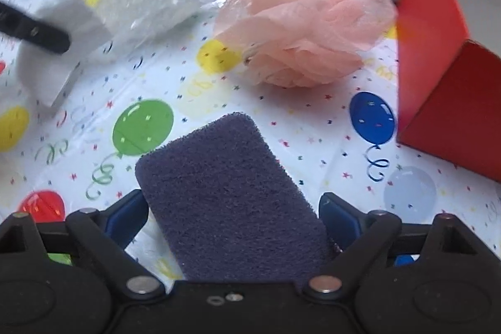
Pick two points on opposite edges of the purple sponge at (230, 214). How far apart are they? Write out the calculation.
Real size ≈ 6.1 cm
Endpoints: (168, 246), (294, 182)
Apparent size = sqrt((294 - 168)^2 + (246 - 182)^2) = 141 px
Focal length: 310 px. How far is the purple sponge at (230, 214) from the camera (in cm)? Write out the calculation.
Distance = focal length * real size / apparent size = 310 * 6.1 / 141 = 13.4 cm
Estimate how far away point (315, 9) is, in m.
0.17
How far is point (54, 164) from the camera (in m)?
0.20
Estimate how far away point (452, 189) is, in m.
0.20
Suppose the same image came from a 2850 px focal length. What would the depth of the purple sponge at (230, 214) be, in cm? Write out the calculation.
Distance = focal length * real size / apparent size = 2850 * 6.1 / 141 = 123.3 cm
